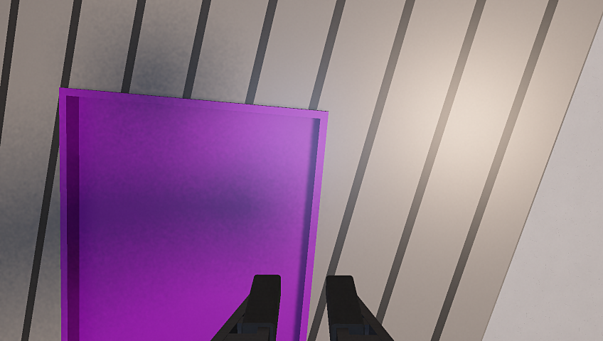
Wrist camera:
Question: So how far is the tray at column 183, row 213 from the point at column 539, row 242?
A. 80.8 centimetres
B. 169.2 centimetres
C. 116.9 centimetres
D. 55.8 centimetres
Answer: C

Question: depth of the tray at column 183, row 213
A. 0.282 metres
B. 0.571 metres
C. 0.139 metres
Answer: A

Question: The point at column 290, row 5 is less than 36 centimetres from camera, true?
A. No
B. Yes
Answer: B

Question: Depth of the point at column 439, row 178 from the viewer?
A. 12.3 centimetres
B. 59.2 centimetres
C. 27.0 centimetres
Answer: C

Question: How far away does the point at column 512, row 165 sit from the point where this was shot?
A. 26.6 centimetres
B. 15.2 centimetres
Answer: A

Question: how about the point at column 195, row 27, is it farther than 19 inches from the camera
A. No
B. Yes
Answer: A

